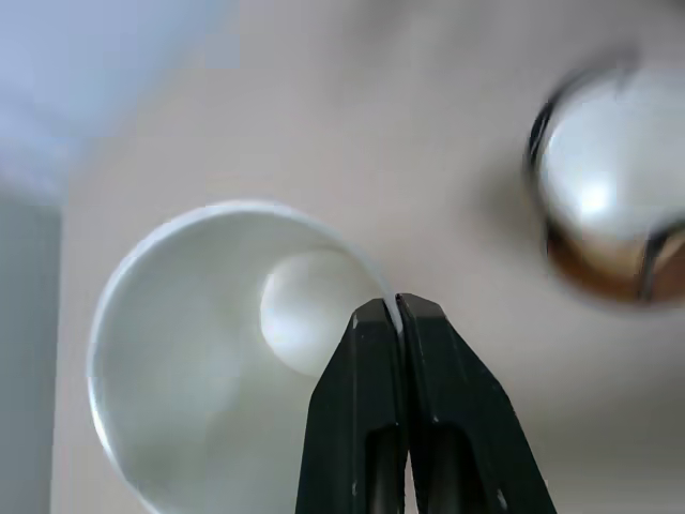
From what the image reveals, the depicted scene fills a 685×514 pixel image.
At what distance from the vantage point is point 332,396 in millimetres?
67

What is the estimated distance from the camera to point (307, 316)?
145mm

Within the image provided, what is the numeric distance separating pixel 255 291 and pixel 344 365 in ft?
0.253

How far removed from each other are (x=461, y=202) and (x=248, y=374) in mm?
224

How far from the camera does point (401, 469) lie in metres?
0.064

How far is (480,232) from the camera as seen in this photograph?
0.982ft

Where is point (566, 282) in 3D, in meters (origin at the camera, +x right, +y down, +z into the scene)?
(0.139, 0.015, 0.261)

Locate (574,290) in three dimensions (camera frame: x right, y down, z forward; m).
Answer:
(0.142, 0.020, 0.258)

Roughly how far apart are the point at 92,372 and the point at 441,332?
0.224 ft

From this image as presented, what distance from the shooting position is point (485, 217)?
299 millimetres

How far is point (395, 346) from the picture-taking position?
7.5 centimetres

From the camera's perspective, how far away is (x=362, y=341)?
7.5 cm

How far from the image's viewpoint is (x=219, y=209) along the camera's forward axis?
8.0 centimetres

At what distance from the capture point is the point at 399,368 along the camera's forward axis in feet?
0.241

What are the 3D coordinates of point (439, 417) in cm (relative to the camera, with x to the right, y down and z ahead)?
(1.4, 2.3, 6.2)
